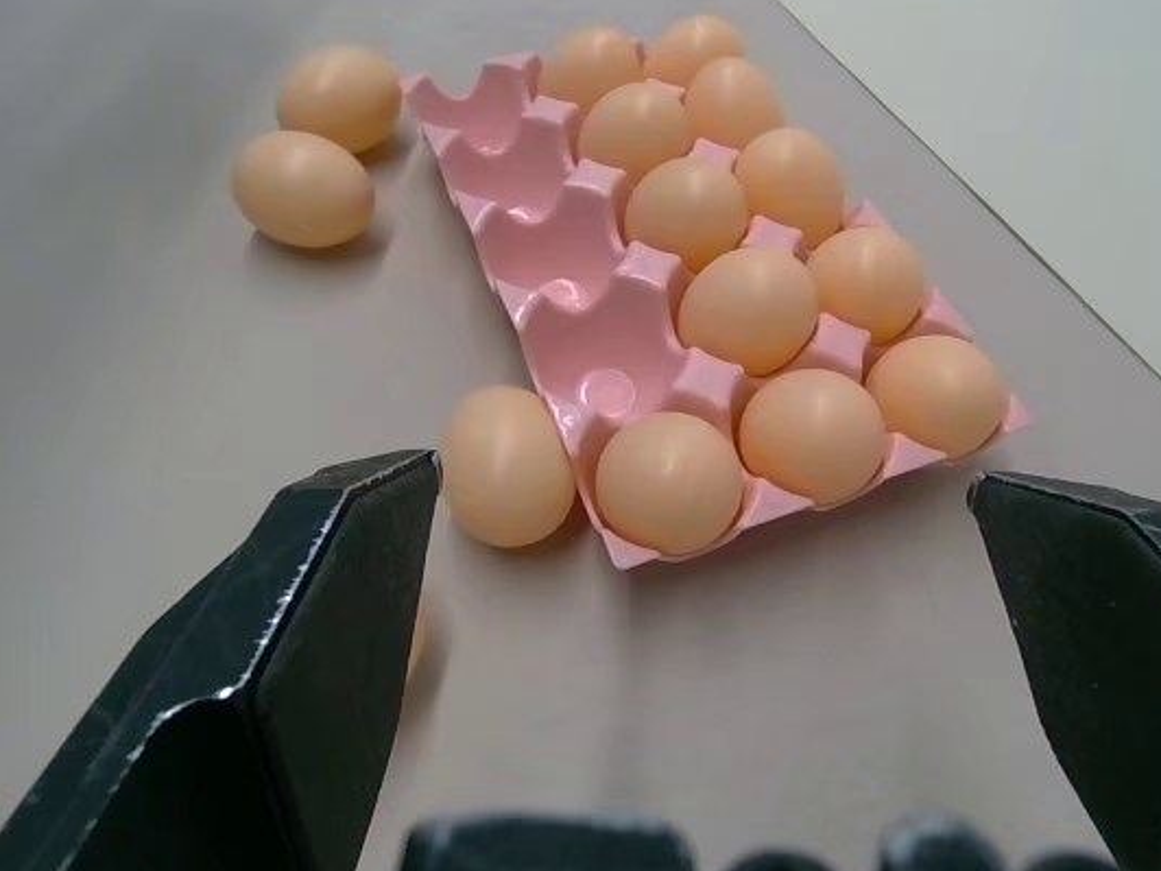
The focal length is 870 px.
Input: Is the egg at <300, 184> small enough across to fit a 2 cm opening? True or false?
Output: False
Input: What is the depth value of the egg at <300, 184>?
Output: Maybe 29.1 cm.
